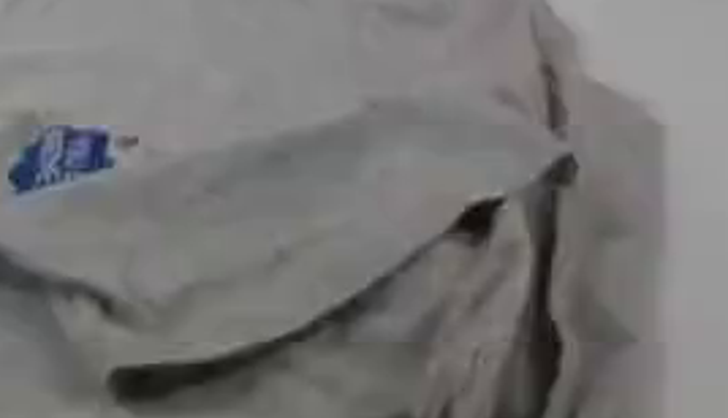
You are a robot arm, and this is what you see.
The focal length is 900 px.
Prompt: Tell me how far into the scene pixel (349, 20) sits, measured from the camera. A rough figure will do.
Response: Around 0.43 meters

Prompt: Compute the depth of pixel (36, 278) in camera coordinates. A rough figure will do.
Response: Around 0.28 meters

Prompt: Now determine: pixel (435, 199) or pixel (672, 93), which is farther from the camera?
Response: Pixel (672, 93)

Prompt: I'd like the distance from the camera to pixel (112, 240). A rough figure will do.
Response: Around 0.30 meters

Prompt: Find the distance between pixel (253, 55) and the camera. A rough figure will do.
Response: Around 0.41 meters

Prompt: How far off is pixel (297, 142) from whoever took this picture? A rough figure will do.
Response: Around 0.32 meters

